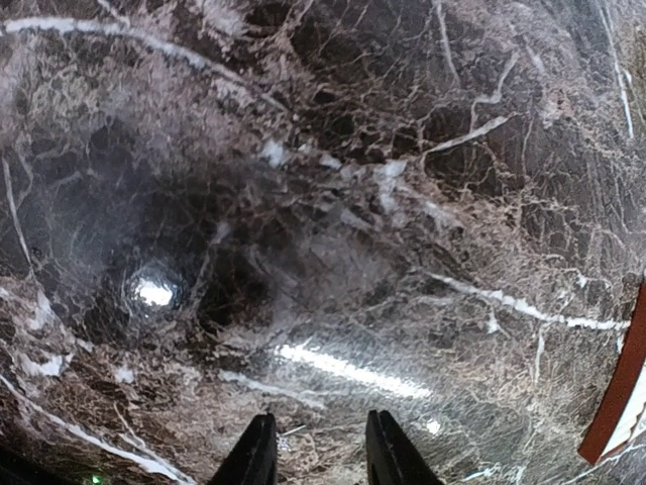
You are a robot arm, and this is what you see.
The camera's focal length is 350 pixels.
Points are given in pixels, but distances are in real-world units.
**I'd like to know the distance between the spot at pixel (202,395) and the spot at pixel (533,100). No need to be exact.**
20 centimetres

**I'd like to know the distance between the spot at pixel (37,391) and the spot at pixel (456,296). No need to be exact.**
19 centimetres

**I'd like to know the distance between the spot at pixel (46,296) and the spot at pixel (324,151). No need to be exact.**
12 centimetres

